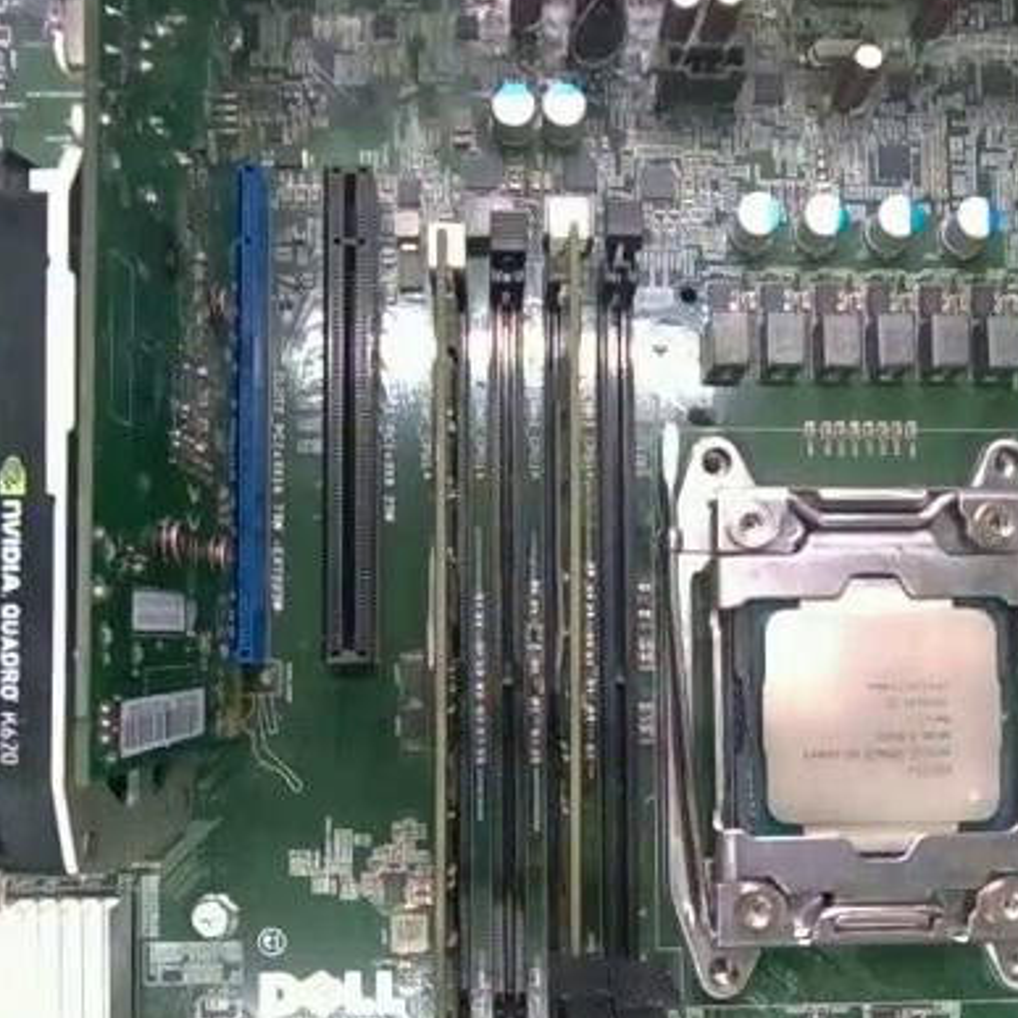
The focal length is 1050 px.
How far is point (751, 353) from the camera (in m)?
0.20
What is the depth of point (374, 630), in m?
0.19
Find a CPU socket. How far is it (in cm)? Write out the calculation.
Pixel: (874, 785)
Edge pixels: (867, 491), (879, 943)
Size in the image = sqrt((879 - 867)^2 + (943 - 491)^2) = 452 px
Actual size: about 8.3 cm
Distance from the camera = focal length * actual size / size in the image = 1050 * 8.3 / 452 = 19.3 cm
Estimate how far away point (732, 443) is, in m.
0.20
